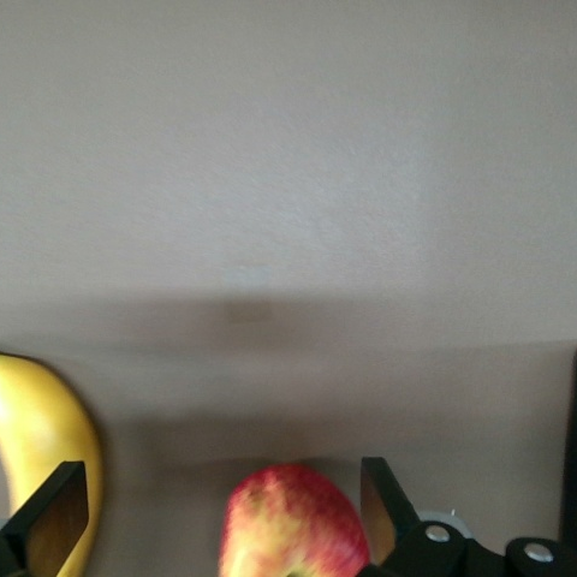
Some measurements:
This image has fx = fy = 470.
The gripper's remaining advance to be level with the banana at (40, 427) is 53 millimetres.
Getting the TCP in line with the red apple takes 25 millimetres to the right and 39 millimetres down.
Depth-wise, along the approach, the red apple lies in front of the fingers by 29 millimetres.
